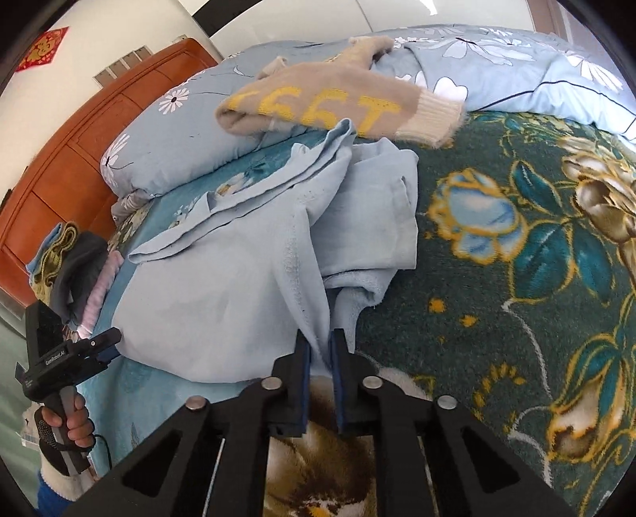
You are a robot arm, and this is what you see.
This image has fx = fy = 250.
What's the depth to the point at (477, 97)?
approximately 16.4 centimetres

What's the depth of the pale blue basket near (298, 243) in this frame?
This photo doesn't show any pale blue basket.

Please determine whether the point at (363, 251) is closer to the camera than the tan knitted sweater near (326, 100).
yes

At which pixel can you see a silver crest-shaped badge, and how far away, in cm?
I can't tell, because I don't see any silver crest-shaped badge.

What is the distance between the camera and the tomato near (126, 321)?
No tomato in view, so I can't say.

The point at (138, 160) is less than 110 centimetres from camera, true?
yes

